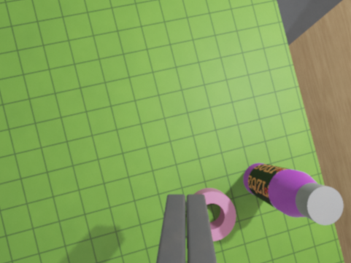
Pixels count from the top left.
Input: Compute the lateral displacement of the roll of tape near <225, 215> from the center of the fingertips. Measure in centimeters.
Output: Roughly 4.9 cm to the right.
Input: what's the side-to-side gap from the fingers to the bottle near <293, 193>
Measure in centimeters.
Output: I'd say 9.4 cm to the right.
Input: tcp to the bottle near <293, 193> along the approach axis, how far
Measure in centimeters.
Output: Around 2.7 cm forward.
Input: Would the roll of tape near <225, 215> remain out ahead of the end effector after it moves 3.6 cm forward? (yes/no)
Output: yes
